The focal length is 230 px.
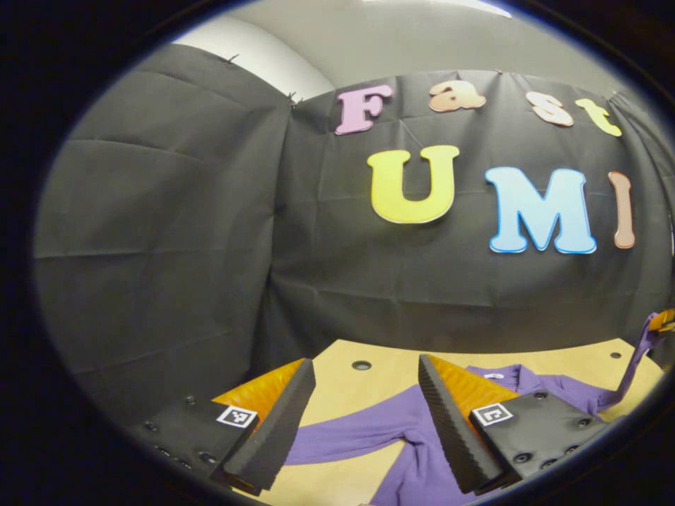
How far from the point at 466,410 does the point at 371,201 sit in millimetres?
878

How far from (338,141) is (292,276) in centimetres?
78.9

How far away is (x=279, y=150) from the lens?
1.210 m

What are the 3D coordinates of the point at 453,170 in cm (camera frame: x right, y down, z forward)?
(42.4, -35.8, 70.7)

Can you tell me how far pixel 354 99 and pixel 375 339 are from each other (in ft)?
4.555

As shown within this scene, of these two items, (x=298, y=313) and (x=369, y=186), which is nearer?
(x=369, y=186)

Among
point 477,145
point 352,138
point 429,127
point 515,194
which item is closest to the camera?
point 515,194

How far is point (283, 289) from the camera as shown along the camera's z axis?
43.02 inches

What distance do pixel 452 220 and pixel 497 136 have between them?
0.467 metres

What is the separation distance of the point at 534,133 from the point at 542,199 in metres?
0.356

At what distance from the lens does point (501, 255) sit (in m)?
0.595

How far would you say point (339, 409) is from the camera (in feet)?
1.276

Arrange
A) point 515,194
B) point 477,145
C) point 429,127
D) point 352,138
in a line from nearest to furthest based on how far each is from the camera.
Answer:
point 515,194 → point 477,145 → point 429,127 → point 352,138

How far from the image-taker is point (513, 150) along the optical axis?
0.571 metres

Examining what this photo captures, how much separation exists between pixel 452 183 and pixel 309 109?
3.426 feet

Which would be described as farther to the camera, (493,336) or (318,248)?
(318,248)

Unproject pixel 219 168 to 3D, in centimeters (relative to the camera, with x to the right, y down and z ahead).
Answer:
(-55.3, -43.6, 86.5)

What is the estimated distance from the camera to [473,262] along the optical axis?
2.127 ft

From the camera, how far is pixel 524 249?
549 mm

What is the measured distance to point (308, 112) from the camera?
3.710 ft

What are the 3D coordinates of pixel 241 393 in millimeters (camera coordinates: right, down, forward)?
(-54, 83, 89)

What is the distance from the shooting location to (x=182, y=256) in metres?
0.728

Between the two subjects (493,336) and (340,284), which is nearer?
(493,336)
